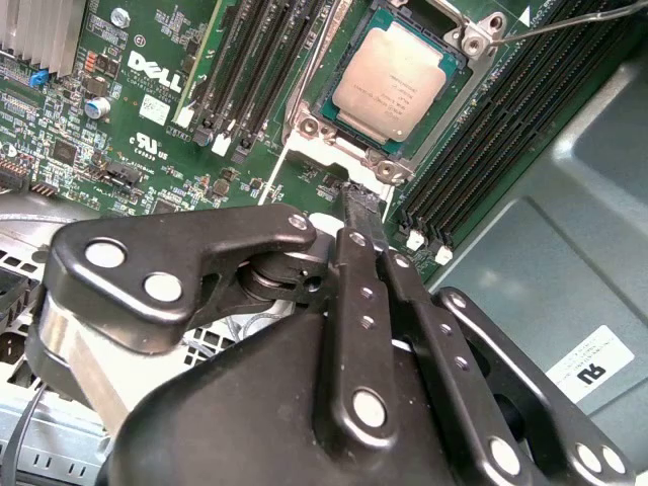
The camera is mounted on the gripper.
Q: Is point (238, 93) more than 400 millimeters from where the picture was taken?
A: no
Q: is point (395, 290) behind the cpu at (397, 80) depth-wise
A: no
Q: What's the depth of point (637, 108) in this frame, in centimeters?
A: 17.8
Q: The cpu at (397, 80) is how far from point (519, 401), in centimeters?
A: 14.3
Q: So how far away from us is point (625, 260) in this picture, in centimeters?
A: 14.7
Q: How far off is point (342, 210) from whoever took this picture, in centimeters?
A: 15.3
